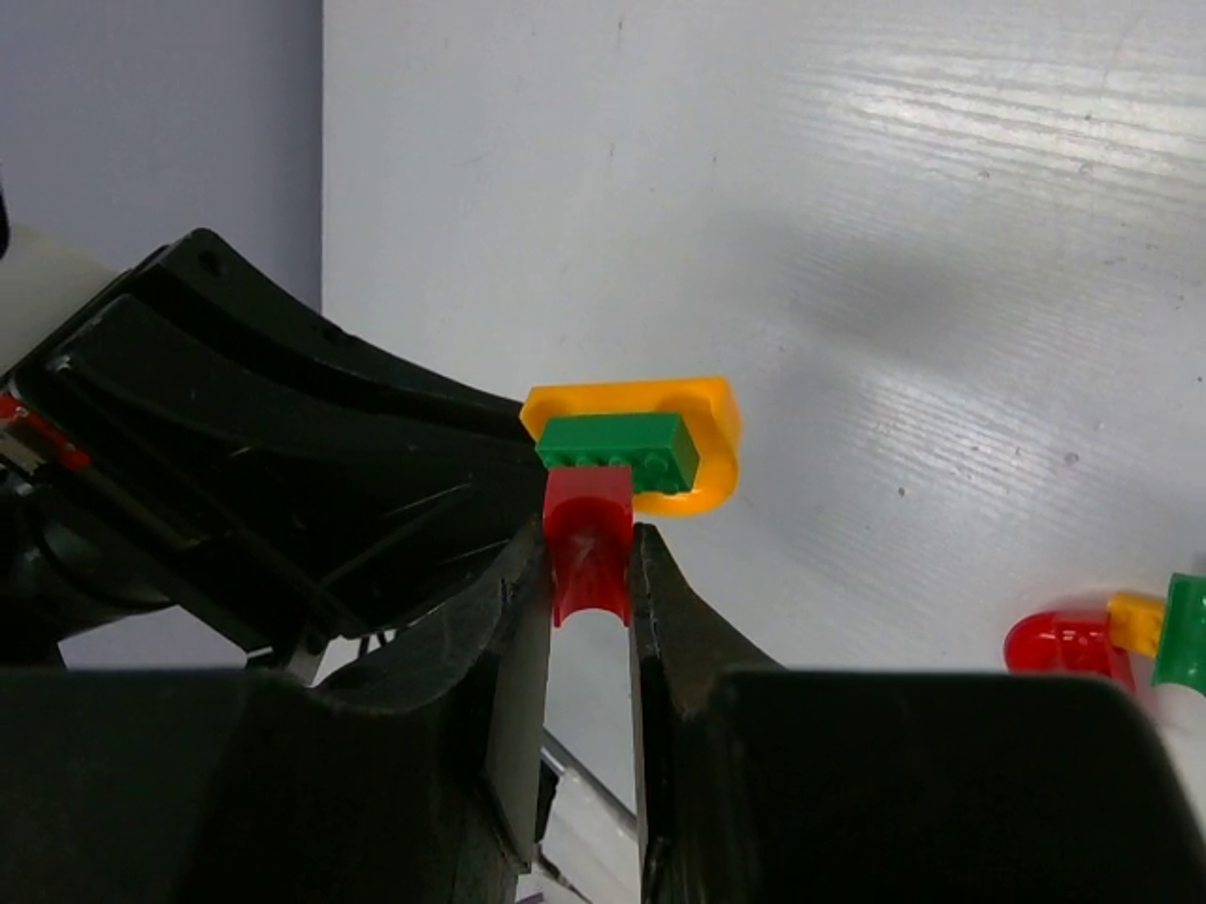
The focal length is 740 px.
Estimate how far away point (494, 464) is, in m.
0.177
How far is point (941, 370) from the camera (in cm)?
27.7
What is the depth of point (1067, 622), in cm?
24.8
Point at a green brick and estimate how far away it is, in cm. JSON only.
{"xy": [651, 441], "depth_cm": 15.0}
